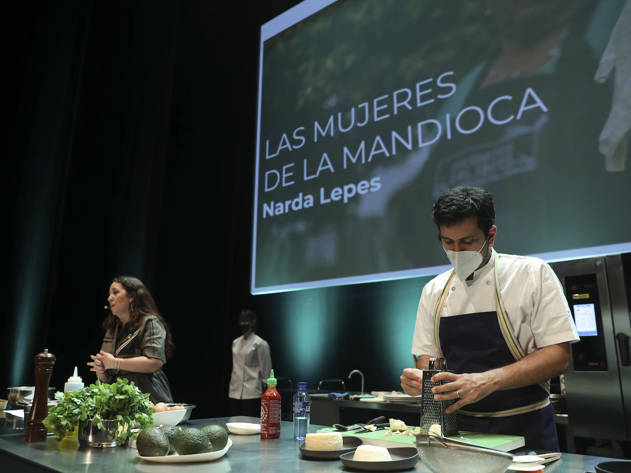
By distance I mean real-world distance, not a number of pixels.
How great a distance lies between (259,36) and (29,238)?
2.95 metres

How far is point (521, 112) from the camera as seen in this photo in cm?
302

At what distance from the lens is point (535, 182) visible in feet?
9.64

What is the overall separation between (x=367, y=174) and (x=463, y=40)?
108 cm

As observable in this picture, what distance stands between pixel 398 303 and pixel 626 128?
1.89m

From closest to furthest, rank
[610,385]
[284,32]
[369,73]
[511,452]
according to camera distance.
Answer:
1. [511,452]
2. [610,385]
3. [369,73]
4. [284,32]

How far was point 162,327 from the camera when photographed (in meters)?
2.62

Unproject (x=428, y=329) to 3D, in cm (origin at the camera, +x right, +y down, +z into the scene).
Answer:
(38, 32, 176)

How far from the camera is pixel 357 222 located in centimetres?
373

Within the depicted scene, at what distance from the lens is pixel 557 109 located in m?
2.89

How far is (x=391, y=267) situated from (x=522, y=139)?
1144 mm

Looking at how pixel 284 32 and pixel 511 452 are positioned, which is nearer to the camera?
pixel 511 452

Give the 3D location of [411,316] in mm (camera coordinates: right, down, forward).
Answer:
(711, 591, 3821)

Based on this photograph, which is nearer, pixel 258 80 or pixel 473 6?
pixel 473 6

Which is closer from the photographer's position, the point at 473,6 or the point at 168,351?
the point at 168,351

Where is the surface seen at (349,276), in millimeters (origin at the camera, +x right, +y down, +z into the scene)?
(246, 285, 3719)

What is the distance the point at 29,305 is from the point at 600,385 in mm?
3900

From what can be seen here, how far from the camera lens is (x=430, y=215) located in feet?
10.9

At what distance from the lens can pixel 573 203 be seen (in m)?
2.80

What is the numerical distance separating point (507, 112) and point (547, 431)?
2.12 m

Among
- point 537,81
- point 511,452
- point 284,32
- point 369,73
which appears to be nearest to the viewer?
point 511,452

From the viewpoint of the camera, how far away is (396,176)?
3558mm

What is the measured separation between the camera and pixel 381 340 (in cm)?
397
